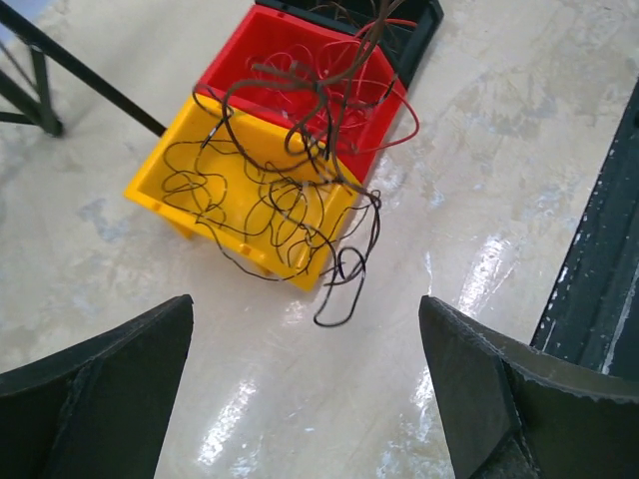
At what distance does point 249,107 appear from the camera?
0.359 m

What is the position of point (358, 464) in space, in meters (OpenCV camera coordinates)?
(0.029, 0.194, 0.337)

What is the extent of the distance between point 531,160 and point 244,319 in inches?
13.81

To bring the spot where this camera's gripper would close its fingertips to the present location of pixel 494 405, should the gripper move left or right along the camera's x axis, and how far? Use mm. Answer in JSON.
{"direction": "right", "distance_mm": 46}

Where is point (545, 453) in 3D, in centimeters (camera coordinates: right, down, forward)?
(3.9, 3.7, 6.8)

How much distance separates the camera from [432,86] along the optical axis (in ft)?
1.498

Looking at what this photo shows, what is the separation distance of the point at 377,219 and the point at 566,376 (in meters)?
0.335

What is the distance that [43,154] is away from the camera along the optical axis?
438 millimetres

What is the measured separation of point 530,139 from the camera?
1.420 feet

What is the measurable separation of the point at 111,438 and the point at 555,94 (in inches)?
20.83

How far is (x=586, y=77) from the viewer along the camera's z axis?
0.457m

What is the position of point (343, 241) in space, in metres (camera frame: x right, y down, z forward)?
(0.018, -0.001, 0.400)

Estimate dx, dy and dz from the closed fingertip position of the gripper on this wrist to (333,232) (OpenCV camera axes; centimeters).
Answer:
(1.5, -3.4, 19.8)

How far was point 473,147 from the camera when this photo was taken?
0.431 meters

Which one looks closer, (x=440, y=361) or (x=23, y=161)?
(x=440, y=361)

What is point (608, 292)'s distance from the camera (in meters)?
0.374

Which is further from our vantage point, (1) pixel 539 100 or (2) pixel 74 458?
(1) pixel 539 100

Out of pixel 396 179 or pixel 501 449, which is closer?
pixel 501 449

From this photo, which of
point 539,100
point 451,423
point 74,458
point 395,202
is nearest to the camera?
point 74,458

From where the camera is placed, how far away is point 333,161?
35.4 cm

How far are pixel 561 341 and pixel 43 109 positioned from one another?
550 millimetres

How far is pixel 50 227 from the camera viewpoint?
1.346 feet

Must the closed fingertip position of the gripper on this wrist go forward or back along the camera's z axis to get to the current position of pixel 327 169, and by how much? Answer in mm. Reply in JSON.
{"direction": "forward", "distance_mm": 214}

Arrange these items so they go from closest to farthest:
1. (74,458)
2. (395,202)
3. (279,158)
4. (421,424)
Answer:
1. (74,458)
2. (421,424)
3. (279,158)
4. (395,202)

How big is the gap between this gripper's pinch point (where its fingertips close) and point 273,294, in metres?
0.242

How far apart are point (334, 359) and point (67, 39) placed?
51.4cm

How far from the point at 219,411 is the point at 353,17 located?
0.471 m
